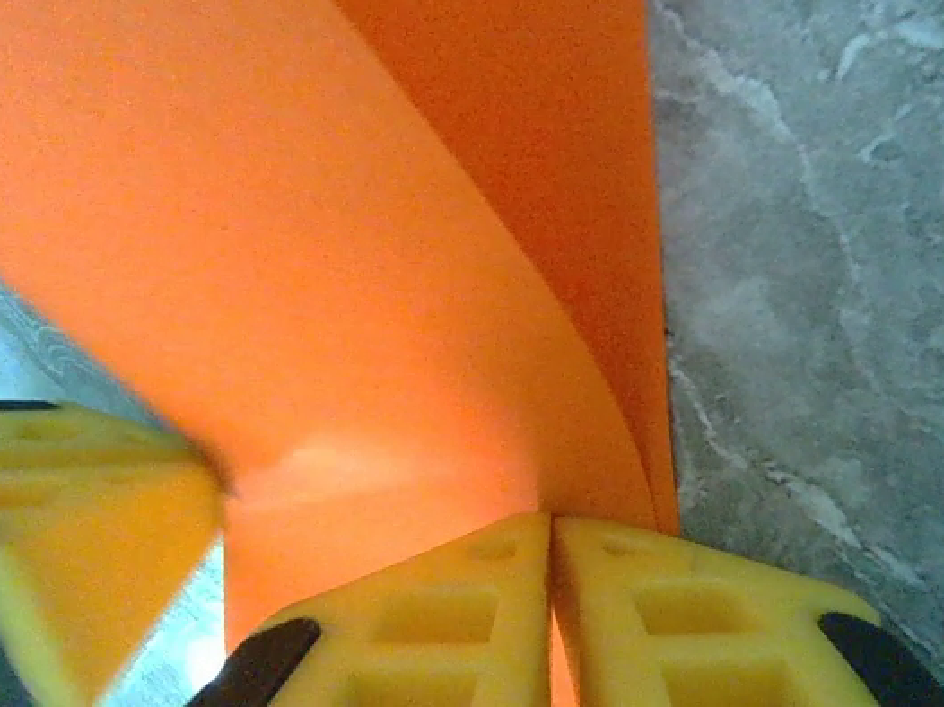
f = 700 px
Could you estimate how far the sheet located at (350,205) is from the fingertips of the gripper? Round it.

5 cm.

